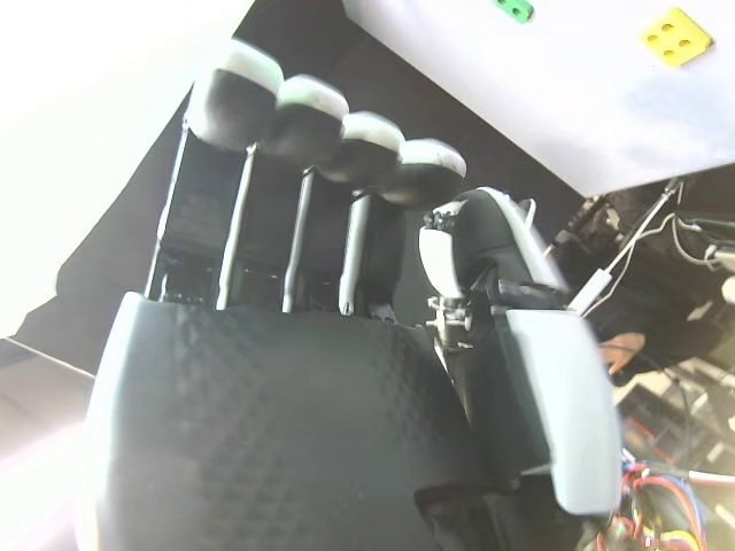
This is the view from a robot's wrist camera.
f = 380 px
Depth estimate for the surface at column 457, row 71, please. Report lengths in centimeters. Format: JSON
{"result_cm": 71.6}
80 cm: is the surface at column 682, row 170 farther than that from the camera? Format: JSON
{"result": false}
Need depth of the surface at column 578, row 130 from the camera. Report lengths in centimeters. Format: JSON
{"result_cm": 60.8}
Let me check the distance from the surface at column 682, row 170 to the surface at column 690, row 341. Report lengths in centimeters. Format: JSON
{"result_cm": 91.7}
